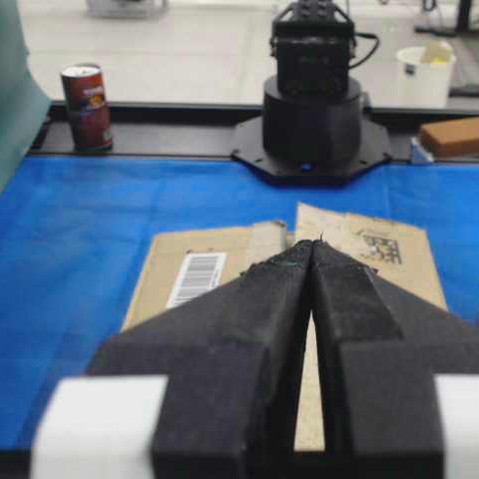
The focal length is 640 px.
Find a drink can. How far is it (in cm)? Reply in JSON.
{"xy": [86, 106], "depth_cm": 82.4}
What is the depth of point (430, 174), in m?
0.77
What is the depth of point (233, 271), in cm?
42.9
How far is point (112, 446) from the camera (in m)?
0.06
